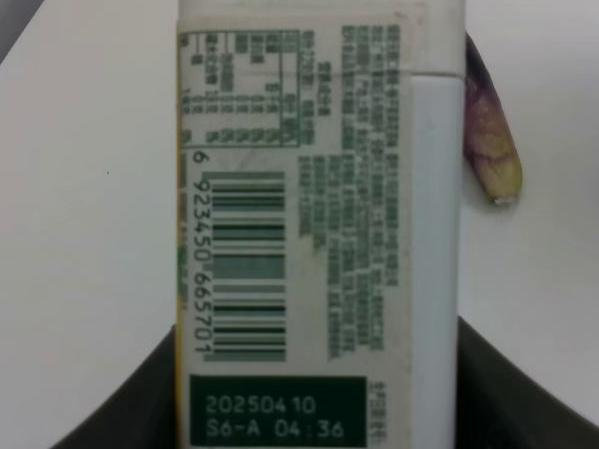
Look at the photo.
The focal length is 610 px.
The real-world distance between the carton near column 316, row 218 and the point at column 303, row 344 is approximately 1.7 centimetres.
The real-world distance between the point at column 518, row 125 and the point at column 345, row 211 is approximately 33.8 centimetres.
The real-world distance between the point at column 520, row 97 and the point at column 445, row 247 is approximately 34.3 centimetres.
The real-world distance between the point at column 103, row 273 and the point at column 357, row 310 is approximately 36.0 centimetres.
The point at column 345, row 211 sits 8.2 centimetres from the camera.
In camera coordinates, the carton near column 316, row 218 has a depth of 8.2 centimetres.
